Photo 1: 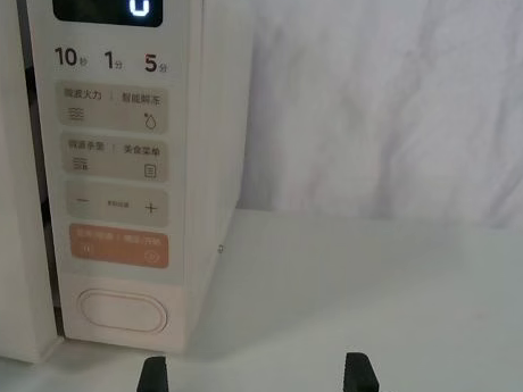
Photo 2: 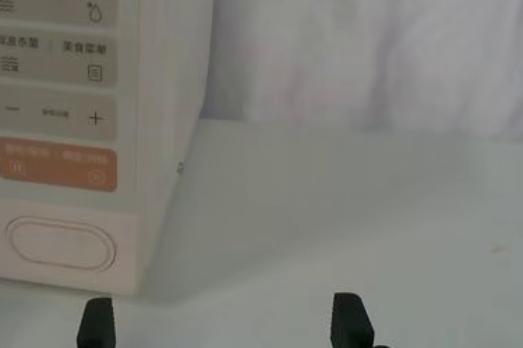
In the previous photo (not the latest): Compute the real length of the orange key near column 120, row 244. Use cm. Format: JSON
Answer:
{"result_cm": 5.8}
